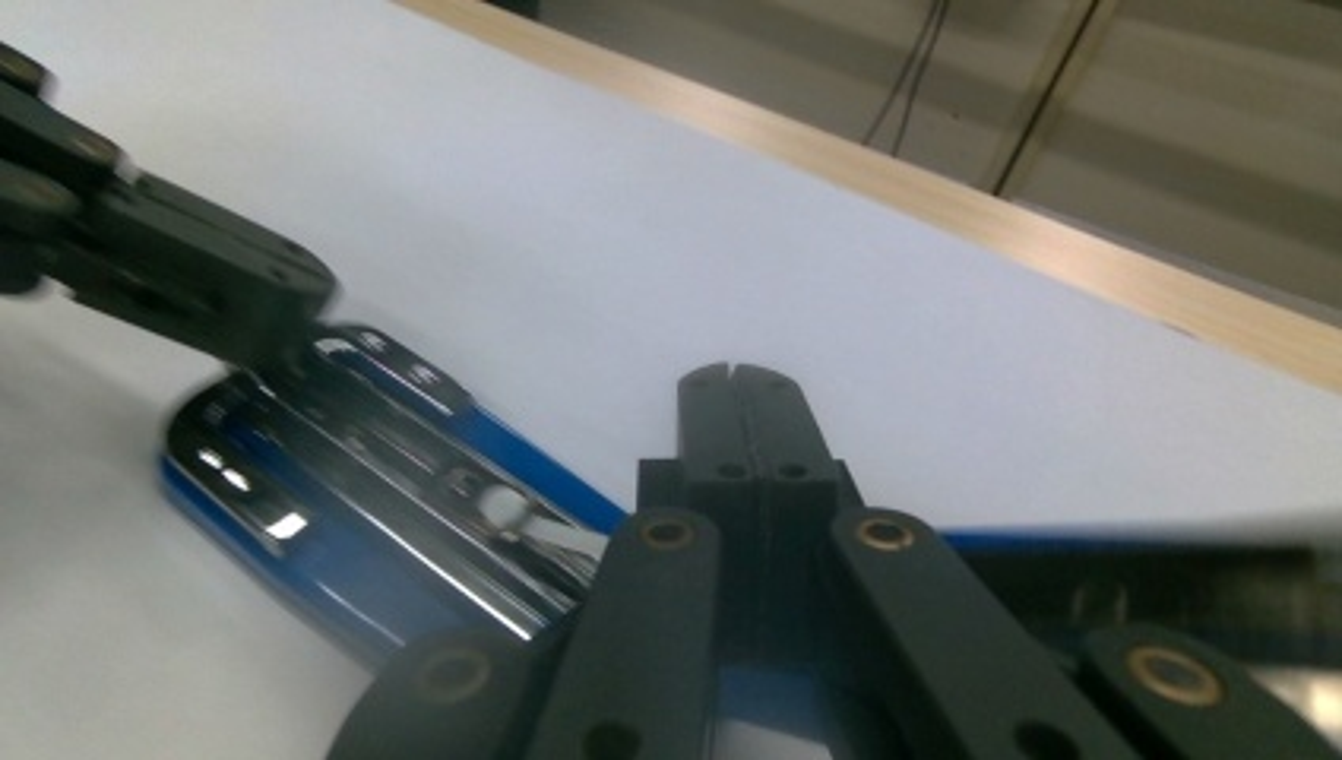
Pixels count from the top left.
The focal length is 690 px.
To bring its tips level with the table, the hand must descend 5.5 centimetres.
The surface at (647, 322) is 0.0 centimetres above the table.
